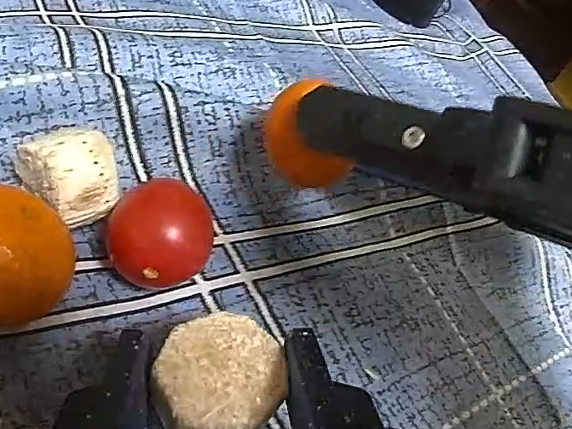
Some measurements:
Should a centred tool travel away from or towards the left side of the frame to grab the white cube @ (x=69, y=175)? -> Towards
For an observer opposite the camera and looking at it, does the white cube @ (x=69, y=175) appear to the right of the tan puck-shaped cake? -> Yes
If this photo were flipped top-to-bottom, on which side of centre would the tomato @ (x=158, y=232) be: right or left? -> Left
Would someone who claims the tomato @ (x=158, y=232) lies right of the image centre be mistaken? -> Yes
